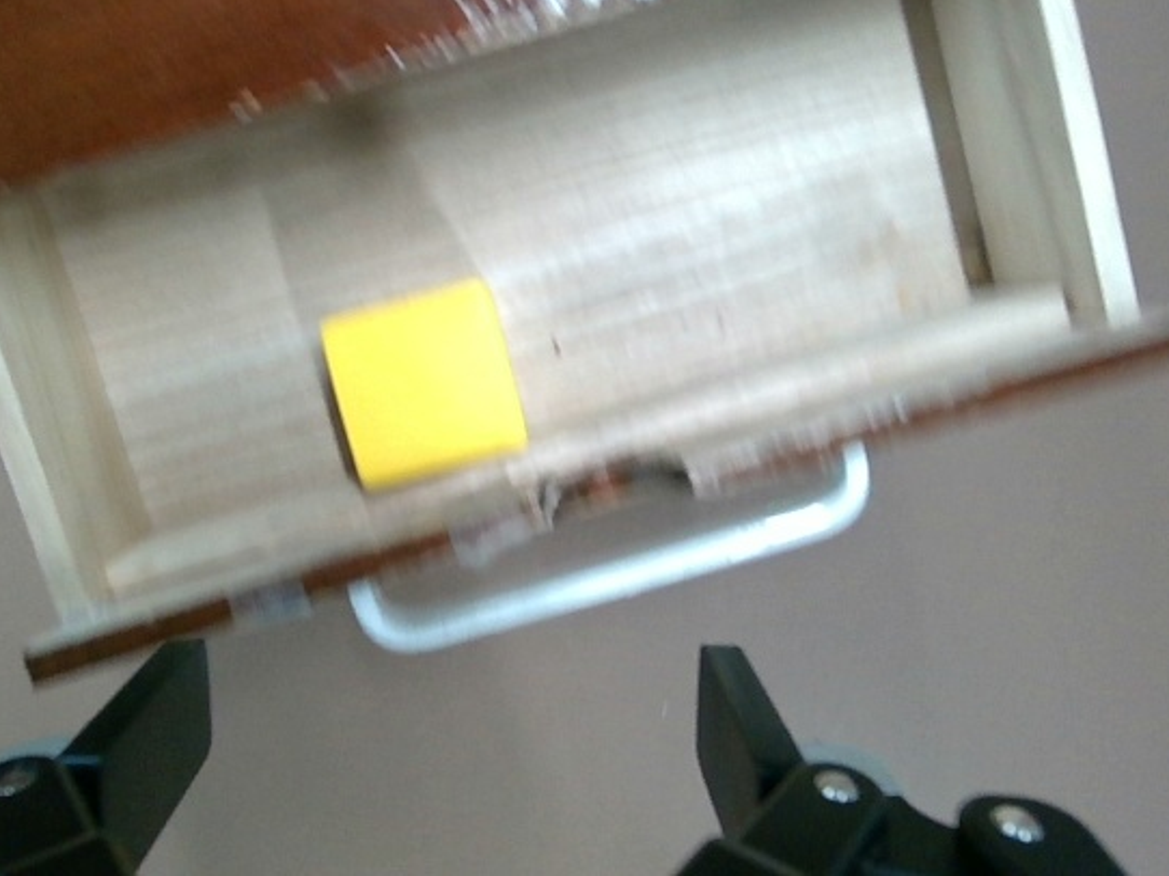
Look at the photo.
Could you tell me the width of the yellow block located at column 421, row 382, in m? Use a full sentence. A grasp on the yellow block located at column 421, row 382 requires a jaw opening of about 0.055 m.
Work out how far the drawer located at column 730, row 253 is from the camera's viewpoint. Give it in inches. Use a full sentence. Looking through the camera, the drawer located at column 730, row 253 is about 11.1 in away.
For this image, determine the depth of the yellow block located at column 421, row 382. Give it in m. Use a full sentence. The estimated depth of the yellow block located at column 421, row 382 from the camera is 0.249 m.
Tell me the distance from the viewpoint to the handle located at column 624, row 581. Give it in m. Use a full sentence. Relative to the camera, the handle located at column 624, row 581 sits at a depth of 0.270 m.
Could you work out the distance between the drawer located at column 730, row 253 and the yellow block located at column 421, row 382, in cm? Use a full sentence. Measured point to point, the drawer located at column 730, row 253 and the yellow block located at column 421, row 382 are 11.4 cm apart.
